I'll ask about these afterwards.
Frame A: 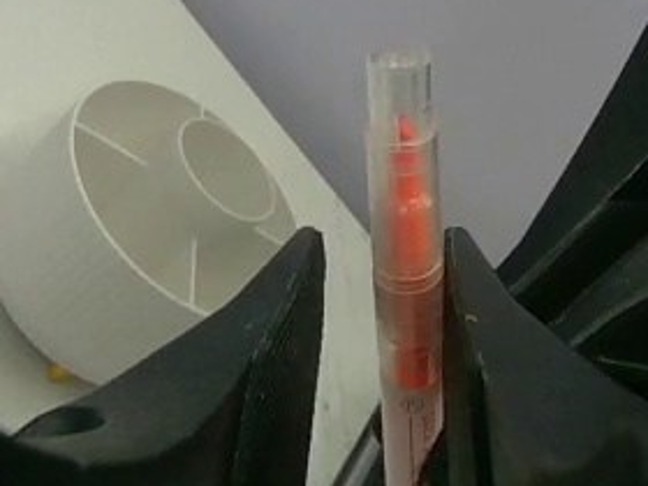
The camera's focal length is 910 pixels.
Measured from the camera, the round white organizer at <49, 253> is 42.6 centimeters away.
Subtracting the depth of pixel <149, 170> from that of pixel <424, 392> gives -30.7 centimeters.
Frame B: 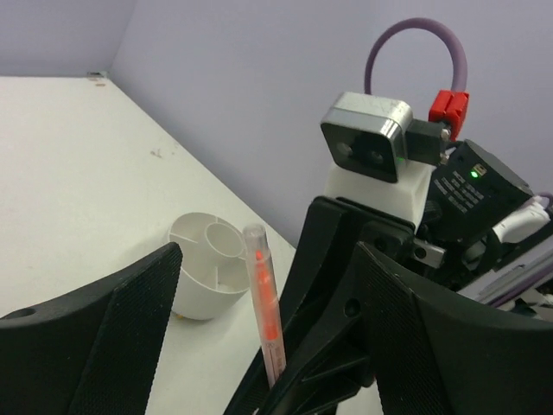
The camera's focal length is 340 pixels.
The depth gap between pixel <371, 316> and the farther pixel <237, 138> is 69.6 centimeters.
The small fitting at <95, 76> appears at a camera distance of 82.3 centimeters.
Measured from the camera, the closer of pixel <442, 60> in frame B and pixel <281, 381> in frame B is pixel <281, 381> in frame B.
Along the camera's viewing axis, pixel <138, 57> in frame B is 82.7 centimeters out.
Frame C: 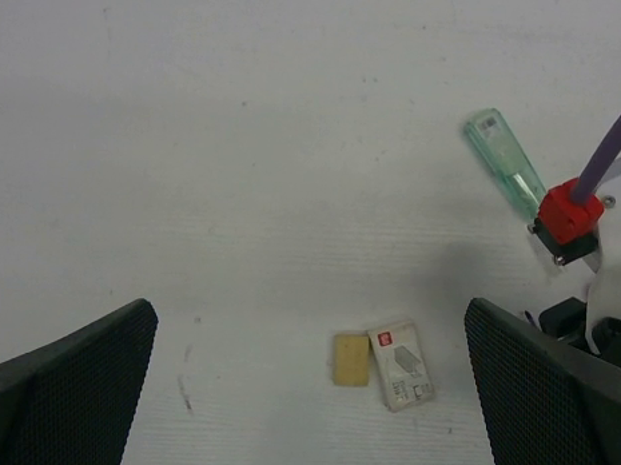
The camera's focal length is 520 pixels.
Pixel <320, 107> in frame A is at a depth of 80.8 centimeters.
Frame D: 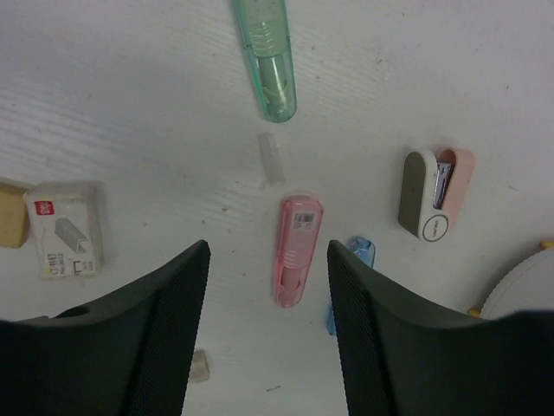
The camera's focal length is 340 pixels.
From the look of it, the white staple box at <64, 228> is 18.5 centimeters from the camera.
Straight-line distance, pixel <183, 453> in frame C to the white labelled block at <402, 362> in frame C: 15.5 centimeters.
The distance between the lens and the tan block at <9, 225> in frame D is 18.1 centimeters.
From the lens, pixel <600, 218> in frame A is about 17.5 centimeters away.
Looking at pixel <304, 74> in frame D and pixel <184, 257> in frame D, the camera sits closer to pixel <184, 257> in frame D.
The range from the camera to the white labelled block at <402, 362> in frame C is 32.9 centimeters.
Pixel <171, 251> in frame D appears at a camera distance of 22.1 centimeters.
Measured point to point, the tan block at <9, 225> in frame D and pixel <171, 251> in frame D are 8.7 centimeters apart.
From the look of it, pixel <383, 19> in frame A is 76.0 centimeters from the camera.
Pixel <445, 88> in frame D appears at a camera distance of 22.4 centimeters.
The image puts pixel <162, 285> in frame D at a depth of 9.3 centimeters.
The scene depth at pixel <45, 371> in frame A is 46.9 centimeters.
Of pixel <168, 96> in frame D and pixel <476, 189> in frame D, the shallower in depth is pixel <168, 96> in frame D.
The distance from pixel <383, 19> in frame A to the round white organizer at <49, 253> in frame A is 42.5 centimeters.
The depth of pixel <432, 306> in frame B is 7.6 centimeters.
